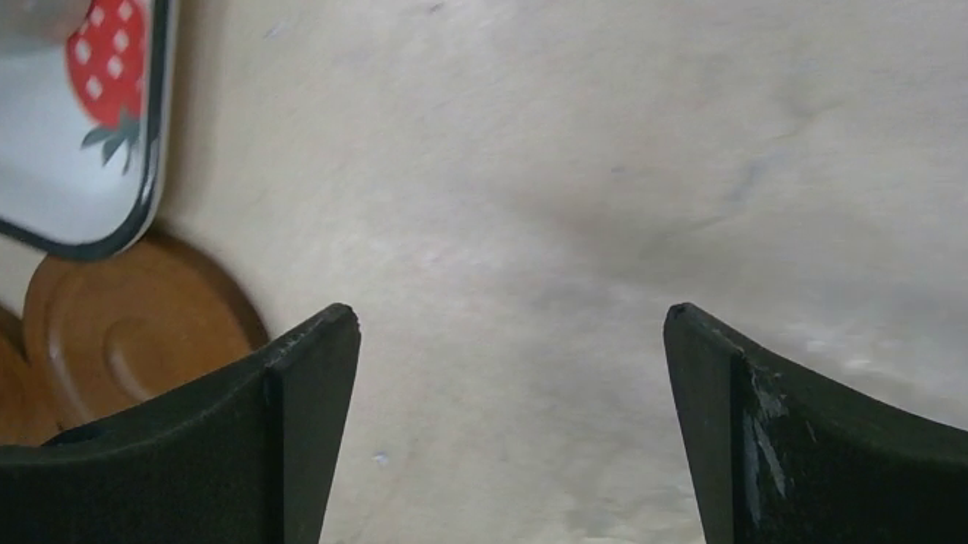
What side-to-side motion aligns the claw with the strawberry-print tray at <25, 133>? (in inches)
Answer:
7.1 inches to the left.
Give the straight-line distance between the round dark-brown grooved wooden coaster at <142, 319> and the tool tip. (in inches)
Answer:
Roughly 6.5 inches.
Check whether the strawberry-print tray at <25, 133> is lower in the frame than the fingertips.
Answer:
No.
